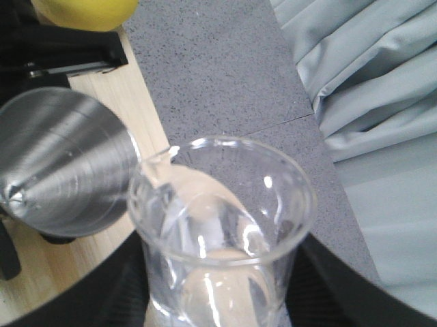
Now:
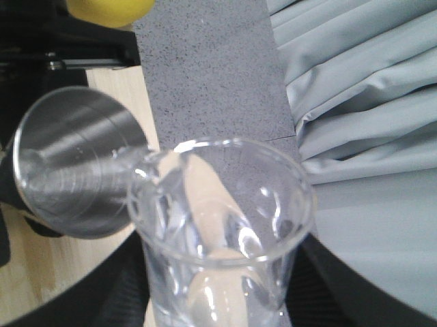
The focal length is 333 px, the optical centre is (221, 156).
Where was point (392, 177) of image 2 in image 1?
[423, 140]
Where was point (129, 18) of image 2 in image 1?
[115, 20]
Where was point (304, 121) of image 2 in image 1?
[321, 97]
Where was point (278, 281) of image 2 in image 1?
moved
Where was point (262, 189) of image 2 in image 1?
moved
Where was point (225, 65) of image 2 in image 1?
[228, 54]
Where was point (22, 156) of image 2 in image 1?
moved
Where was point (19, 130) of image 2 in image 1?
out of view
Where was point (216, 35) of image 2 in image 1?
[213, 24]
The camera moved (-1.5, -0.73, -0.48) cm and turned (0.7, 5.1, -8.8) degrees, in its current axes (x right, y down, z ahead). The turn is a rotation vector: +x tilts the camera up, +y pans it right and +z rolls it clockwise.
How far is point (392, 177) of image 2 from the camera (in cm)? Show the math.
In image 1: (423, 140)
Lens distortion: small
Corrected for the turn = (423, 140) rotated by (-0.7, -5.1, 8.8) degrees = (384, 172)
Shift in x = 384 − 392 = -8 px, too small to triangulate
Depth by eye ≈ 50.8 cm
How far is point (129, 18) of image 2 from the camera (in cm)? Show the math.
In image 1: (115, 20)
Lens distortion: small
Corrected for the turn = (115, 20) rotated by (-0.7, -5.1, 8.8) degrees = (105, 3)
Shift in x = 105 − 129 = -24 px
Pixels from centre = 105 − 221 = -116 px
Depth = (focal length × move right − pixels from centre × move ahead) ÷ shift = (333 × (-1.5) − (-116) × (-0.48)) ÷ (-24) = (-499.5 − 55.68) ÷ (-24) = -555.18 ÷ (-24) = 23.1 cm
